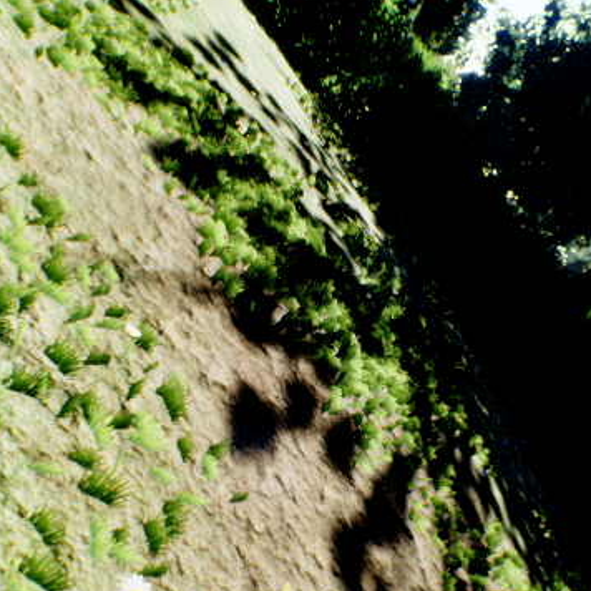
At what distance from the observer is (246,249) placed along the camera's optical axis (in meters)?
2.97

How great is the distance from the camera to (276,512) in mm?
1902

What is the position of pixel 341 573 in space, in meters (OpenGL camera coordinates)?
(0.18, -1.11, -1.98)

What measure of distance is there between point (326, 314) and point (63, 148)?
1819mm

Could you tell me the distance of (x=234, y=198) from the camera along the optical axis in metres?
3.42

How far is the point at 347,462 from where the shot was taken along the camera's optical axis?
2.66m

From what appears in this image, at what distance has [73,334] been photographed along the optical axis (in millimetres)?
1611

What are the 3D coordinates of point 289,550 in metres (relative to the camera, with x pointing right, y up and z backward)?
(-0.02, -0.92, -1.81)

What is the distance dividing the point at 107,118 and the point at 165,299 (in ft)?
3.69

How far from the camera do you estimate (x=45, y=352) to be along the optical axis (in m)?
1.41

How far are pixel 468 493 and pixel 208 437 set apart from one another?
2.80m

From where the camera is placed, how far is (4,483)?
1117mm

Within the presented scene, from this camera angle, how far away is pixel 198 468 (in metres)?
1.68

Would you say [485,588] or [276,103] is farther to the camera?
[276,103]

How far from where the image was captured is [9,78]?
2243 mm

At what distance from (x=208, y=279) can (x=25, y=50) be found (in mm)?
1220

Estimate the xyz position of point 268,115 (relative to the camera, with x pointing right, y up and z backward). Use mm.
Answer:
(-261, 1823, -5805)

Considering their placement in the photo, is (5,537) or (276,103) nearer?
(5,537)

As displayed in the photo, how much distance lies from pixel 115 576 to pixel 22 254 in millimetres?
877

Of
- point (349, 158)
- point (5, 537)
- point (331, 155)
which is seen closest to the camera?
point (5, 537)

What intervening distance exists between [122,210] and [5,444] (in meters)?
1.34

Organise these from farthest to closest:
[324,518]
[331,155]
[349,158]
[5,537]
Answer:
[349,158]
[331,155]
[324,518]
[5,537]

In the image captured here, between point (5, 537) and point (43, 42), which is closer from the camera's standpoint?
point (5, 537)
